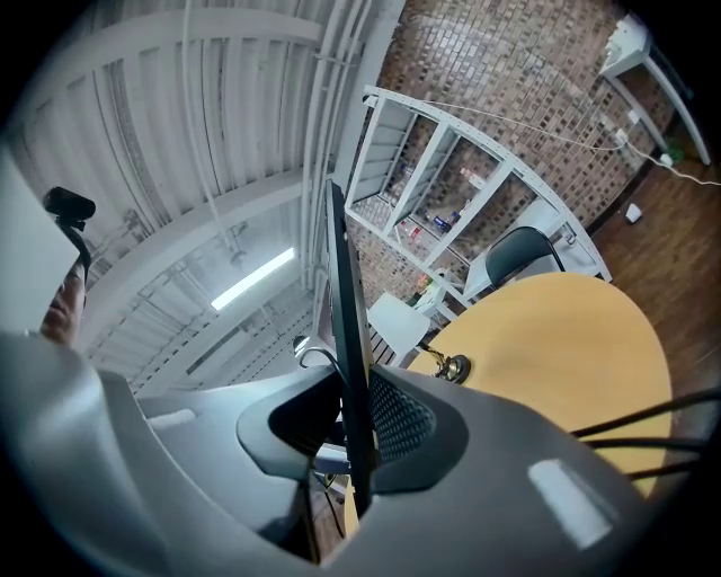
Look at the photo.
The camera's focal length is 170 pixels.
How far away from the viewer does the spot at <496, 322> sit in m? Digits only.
0.5
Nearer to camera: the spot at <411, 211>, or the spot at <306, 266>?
spot at <411, 211>
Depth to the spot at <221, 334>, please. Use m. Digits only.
2.5
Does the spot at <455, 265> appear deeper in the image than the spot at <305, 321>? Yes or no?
no
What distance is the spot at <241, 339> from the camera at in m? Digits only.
3.2
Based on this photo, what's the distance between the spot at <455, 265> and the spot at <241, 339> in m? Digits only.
4.2
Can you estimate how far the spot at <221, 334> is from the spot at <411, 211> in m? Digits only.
3.5
